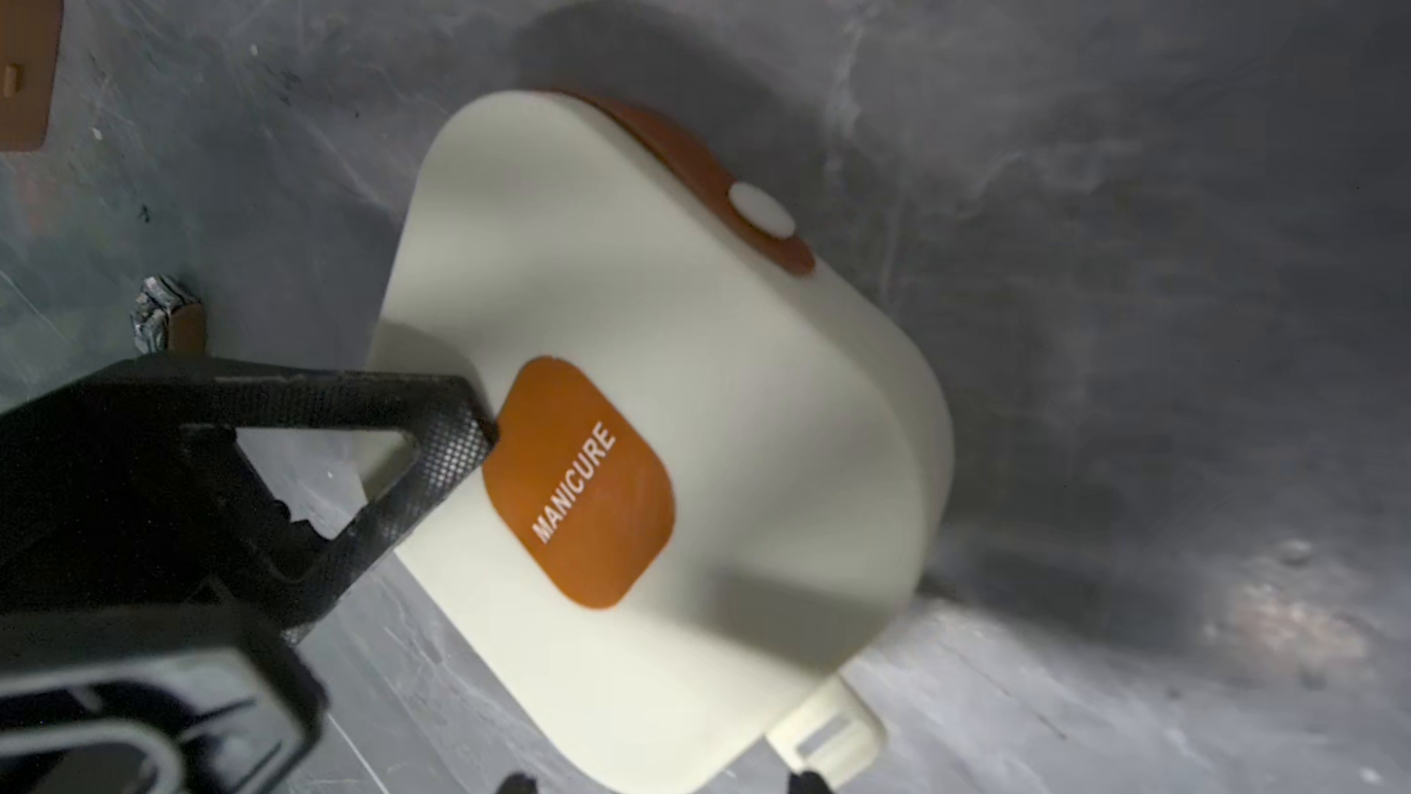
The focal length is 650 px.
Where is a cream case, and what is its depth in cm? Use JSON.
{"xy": [690, 352], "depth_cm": 10.2}
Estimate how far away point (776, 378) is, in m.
0.097
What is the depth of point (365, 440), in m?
0.138
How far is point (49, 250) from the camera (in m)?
0.280
